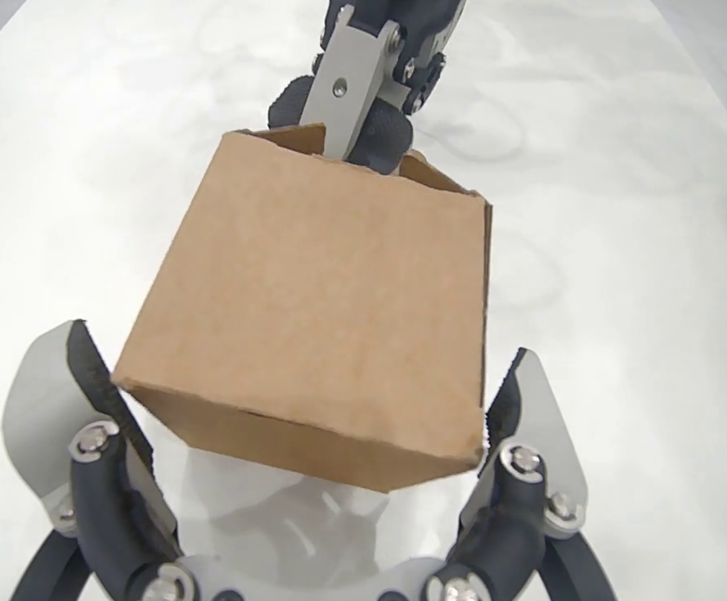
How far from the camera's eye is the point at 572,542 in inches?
3.12

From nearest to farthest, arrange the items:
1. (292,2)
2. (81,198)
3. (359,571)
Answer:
(359,571) → (81,198) → (292,2)

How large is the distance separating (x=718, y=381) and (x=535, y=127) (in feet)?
0.635

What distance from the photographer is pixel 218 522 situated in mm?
126

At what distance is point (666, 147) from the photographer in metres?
0.319

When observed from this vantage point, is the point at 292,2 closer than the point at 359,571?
No

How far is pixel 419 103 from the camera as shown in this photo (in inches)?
7.16

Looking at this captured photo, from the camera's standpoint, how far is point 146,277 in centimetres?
17.1

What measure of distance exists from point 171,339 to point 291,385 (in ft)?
0.089

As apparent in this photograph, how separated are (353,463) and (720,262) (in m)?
0.284

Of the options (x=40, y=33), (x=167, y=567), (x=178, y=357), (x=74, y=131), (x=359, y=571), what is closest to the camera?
(x=167, y=567)

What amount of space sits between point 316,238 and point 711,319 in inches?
9.86

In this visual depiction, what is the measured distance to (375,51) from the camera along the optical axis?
13.5 cm

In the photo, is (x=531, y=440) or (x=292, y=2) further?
(x=292, y=2)

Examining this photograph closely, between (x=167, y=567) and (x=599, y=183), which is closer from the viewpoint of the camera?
(x=167, y=567)

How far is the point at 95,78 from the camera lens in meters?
0.235

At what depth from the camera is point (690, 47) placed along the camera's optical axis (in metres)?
1.807

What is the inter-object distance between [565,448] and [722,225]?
288 millimetres

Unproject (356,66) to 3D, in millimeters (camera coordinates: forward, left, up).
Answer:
(137, 2, 79)

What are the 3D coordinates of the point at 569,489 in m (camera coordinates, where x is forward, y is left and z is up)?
(0.083, -0.044, -0.040)

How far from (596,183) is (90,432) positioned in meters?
0.308

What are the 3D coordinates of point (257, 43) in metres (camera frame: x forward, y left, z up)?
(0.283, 0.076, 0.184)

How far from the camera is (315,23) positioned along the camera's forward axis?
1.015ft
